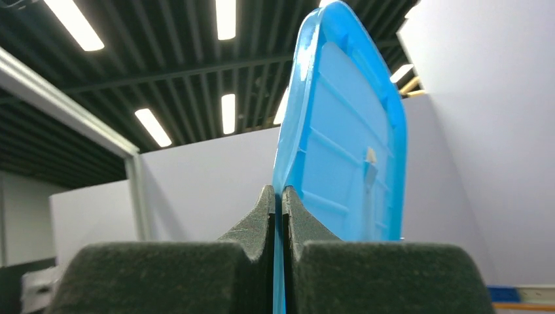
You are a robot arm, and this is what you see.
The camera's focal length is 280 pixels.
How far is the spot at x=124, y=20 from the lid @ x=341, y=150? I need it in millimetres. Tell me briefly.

Looks like 2223 mm.

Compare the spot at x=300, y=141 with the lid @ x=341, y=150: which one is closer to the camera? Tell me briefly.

The spot at x=300, y=141, it seems.

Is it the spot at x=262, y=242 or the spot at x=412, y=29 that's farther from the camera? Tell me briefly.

The spot at x=412, y=29 is deeper.

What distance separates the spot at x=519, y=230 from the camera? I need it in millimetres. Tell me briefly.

It's about 793 mm away.

